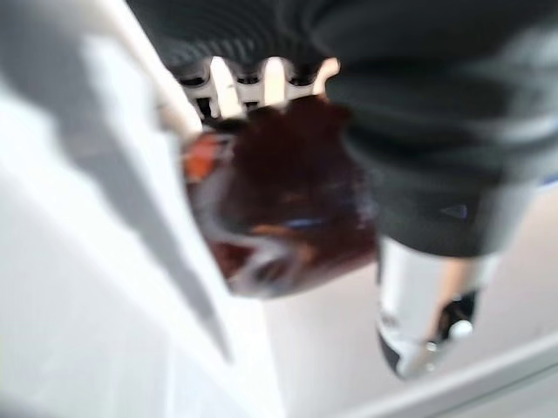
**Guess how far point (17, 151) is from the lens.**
119mm or so.

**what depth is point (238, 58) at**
Somewhere near 75mm.

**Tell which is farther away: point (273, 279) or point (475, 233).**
Looks like point (273, 279).

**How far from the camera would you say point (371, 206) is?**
Somewhere near 88mm.

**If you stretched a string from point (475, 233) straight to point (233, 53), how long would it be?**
I get 75mm.

